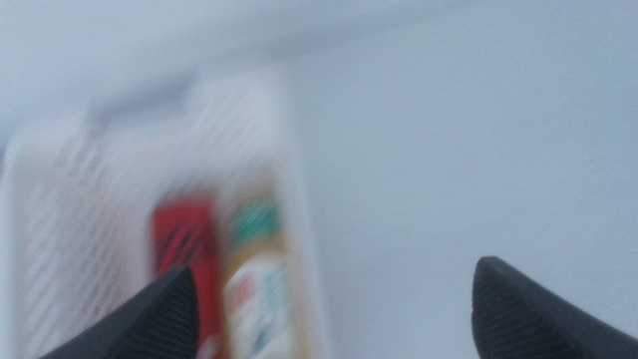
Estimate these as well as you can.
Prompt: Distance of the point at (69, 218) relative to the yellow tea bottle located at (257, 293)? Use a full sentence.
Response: A string stretched from the yellow tea bottle located at (257, 293) to the point at (69, 218) would measure 16.7 cm.

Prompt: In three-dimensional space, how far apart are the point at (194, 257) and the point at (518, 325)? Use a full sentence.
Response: The actual distance between the point at (194, 257) and the point at (518, 325) is close to 33.0 cm.

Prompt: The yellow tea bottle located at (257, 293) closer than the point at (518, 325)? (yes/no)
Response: no

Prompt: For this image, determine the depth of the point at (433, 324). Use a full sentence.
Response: The range from the camera to the point at (433, 324) is 39.6 cm.

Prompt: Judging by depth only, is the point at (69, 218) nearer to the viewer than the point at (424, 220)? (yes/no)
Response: yes

